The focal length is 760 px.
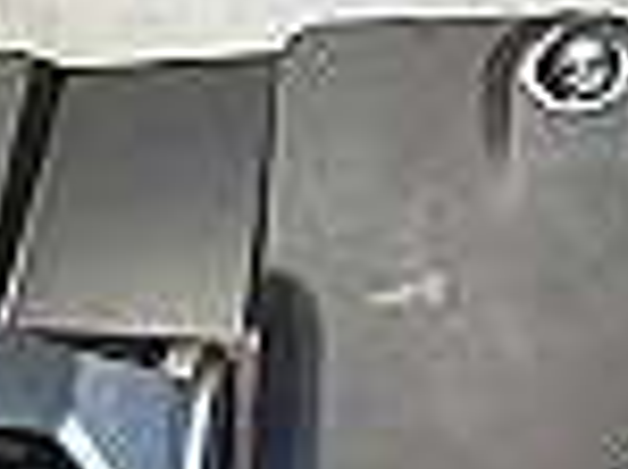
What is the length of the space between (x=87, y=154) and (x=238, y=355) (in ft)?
0.81

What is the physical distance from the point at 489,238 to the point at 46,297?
0.29 metres

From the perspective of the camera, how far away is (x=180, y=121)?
1.843ft

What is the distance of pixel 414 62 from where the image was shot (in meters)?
0.50

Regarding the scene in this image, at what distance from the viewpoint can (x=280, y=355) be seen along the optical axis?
1.382 feet

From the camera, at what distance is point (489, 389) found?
0.41m

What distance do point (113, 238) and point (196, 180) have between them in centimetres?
7.2

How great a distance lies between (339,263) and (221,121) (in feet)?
0.55

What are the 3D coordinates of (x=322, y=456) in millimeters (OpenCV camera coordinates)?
(4, 118, 401)

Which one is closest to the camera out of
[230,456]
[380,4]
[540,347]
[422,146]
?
[230,456]

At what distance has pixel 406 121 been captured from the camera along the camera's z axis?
48.5 centimetres

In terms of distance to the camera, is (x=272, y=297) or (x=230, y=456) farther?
(x=272, y=297)

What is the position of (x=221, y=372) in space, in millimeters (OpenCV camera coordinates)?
(-45, 68, 369)

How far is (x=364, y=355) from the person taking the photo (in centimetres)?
42.5

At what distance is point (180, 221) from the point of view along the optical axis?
0.51 metres

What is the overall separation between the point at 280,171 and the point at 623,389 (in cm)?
22.1

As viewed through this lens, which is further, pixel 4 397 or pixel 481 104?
pixel 481 104

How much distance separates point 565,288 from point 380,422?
0.12m

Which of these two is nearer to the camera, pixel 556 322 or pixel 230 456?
pixel 230 456

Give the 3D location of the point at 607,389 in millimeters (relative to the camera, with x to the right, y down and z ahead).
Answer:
(144, 79, 410)

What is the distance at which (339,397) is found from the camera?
415mm

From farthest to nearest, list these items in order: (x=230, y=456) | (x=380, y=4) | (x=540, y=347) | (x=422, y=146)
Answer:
1. (x=380, y=4)
2. (x=422, y=146)
3. (x=540, y=347)
4. (x=230, y=456)

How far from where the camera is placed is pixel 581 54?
0.47 meters
